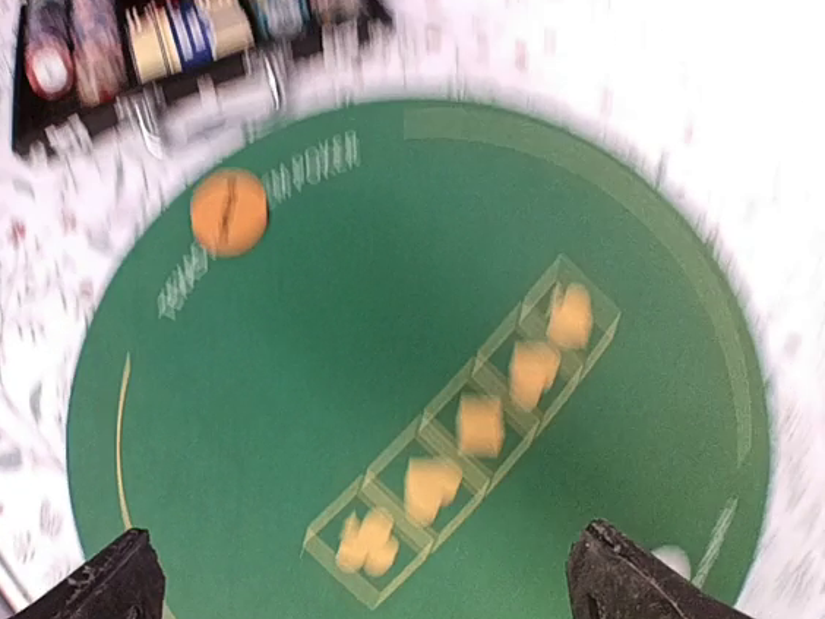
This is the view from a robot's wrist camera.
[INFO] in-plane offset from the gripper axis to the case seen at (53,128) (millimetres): left 212 and up 76
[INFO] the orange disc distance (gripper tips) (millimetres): 256
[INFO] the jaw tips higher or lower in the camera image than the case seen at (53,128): lower
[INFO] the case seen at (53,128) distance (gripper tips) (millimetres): 336
